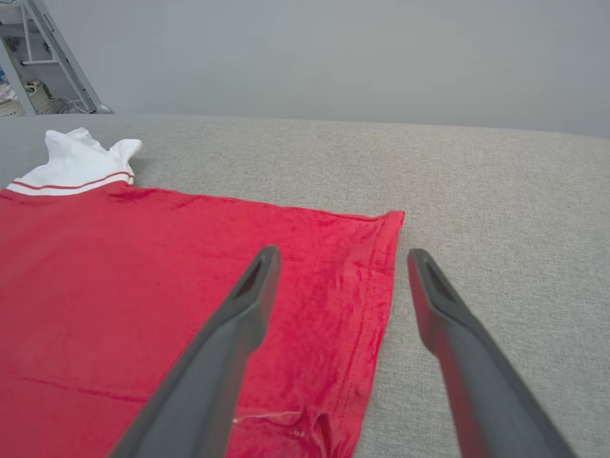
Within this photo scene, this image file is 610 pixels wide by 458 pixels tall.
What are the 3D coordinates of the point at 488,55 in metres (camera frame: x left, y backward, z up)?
(-0.285, -0.468, 0.271)

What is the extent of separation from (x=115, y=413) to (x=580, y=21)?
67.0 cm

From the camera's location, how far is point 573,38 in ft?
1.347

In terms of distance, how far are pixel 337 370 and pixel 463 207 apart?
0.619 feet

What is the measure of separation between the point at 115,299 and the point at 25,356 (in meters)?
0.070

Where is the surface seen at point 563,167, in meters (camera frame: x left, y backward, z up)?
(-0.277, -0.317, 0.066)

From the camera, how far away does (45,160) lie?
0.427m

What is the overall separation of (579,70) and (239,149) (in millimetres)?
517

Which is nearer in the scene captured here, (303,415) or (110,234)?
(303,415)

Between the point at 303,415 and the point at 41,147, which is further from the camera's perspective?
the point at 41,147

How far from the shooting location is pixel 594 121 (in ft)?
1.563

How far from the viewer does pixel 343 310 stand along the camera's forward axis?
0.215 metres

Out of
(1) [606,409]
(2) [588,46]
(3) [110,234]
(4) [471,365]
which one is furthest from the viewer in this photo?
(2) [588,46]

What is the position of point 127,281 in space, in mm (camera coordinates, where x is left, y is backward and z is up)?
(144, -269, -43)

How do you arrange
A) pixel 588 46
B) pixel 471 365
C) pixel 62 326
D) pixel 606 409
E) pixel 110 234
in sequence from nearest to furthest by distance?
pixel 471 365 < pixel 606 409 < pixel 62 326 < pixel 110 234 < pixel 588 46

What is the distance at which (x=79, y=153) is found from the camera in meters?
0.373

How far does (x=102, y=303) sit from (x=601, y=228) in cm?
42.0

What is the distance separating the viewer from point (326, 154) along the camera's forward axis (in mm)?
368

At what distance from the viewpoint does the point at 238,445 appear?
18.0 cm

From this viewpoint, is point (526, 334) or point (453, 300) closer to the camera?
point (453, 300)

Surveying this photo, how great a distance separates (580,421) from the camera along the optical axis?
0.536 ft

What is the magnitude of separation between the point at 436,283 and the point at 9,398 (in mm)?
294

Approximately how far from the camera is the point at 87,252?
29.7 cm
